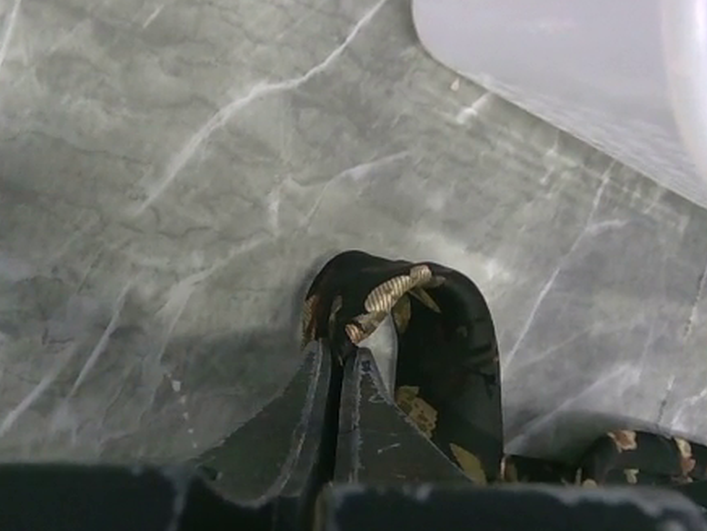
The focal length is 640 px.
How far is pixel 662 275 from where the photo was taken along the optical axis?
29.1 cm

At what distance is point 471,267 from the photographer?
0.215 m

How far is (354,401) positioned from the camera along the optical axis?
105mm

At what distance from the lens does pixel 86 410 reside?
0.483ft

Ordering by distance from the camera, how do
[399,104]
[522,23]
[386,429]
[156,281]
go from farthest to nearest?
[399,104] > [156,281] > [522,23] > [386,429]

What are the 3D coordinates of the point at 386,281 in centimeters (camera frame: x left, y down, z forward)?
(-0.8, 0.4, 14.4)

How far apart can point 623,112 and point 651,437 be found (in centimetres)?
21.2

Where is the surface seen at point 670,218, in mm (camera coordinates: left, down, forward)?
(-146, -22, 287)

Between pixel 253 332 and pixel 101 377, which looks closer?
pixel 101 377

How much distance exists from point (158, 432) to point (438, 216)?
10.4cm

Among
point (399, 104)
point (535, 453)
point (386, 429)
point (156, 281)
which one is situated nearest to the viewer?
point (386, 429)

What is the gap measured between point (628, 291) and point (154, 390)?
20.9cm

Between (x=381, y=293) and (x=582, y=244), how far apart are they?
0.451 feet

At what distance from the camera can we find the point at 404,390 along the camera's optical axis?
191mm

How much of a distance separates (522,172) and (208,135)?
11.6cm

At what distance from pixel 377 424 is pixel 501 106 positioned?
0.146 meters

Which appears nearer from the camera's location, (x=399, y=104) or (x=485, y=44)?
(x=485, y=44)

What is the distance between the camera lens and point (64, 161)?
0.136 m

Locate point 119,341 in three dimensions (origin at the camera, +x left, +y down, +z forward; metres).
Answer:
(0.055, 0.018, 0.149)

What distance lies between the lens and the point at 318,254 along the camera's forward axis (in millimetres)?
178

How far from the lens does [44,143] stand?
134mm

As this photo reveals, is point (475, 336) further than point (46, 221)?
Yes

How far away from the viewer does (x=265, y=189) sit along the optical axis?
16.5cm
